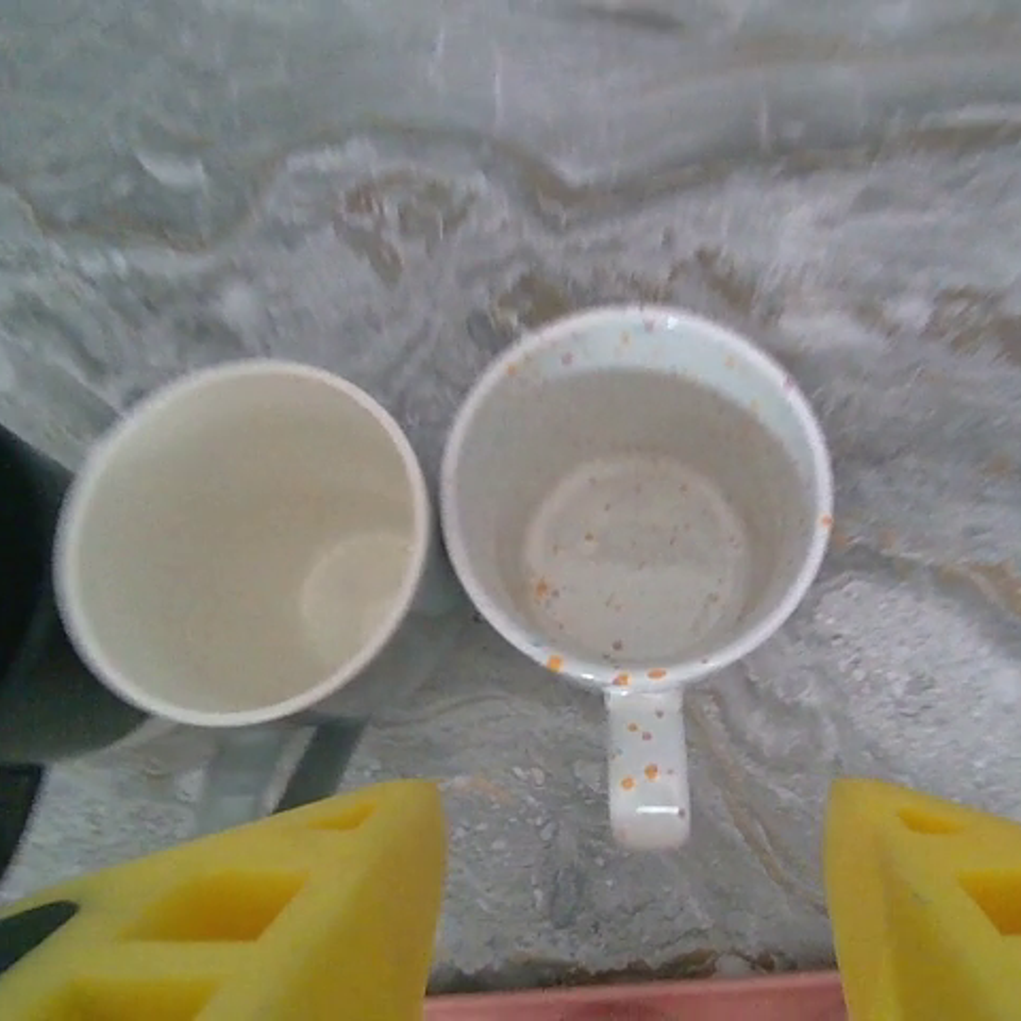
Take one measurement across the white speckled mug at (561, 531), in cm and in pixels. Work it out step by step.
Actual size ≈ 8.1 cm
Opposite edges: (444, 474), (770, 633)
Size in the image = √((770 - 444)² + (633 - 474)²) = 363 px
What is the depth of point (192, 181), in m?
0.327
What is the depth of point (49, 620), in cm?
17.8
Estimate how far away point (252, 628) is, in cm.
24.5
